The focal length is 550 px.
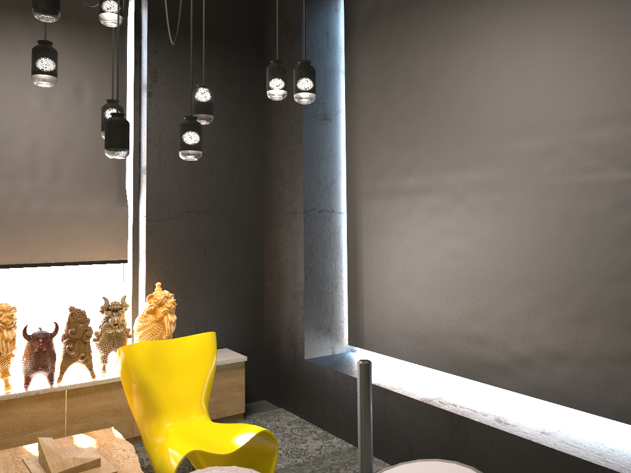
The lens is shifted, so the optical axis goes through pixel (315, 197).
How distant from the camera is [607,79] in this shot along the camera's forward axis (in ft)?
9.54

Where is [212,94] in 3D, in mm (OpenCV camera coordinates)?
(-609, -605, 3213)

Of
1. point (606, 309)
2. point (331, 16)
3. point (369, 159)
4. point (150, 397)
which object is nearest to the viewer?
point (606, 309)

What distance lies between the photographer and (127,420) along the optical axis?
3959 millimetres

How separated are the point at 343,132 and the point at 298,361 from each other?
2.02 meters

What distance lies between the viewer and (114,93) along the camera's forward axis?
15.2ft

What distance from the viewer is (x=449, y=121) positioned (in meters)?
3.82

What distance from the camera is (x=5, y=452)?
3.14m

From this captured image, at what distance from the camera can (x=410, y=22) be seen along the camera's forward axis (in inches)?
164

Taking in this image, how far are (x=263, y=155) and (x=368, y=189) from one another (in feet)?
3.82

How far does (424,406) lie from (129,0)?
413cm

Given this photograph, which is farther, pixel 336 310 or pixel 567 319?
pixel 336 310

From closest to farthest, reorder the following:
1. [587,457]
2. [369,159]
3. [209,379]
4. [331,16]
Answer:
[587,457] → [209,379] → [369,159] → [331,16]

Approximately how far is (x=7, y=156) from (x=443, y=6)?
3.44 metres

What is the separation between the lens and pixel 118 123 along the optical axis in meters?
2.77

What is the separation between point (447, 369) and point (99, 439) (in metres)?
2.30

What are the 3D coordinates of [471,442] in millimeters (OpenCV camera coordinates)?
(877, 1384, 3070)

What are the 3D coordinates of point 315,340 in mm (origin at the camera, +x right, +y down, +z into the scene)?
(3, 1206, 4566)

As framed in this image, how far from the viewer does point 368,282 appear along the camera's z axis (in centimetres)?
451

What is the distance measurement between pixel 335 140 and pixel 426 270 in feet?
4.78

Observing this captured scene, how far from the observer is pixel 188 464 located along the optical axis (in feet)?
12.0

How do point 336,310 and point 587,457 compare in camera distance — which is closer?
point 587,457

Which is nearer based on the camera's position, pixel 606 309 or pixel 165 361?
pixel 606 309
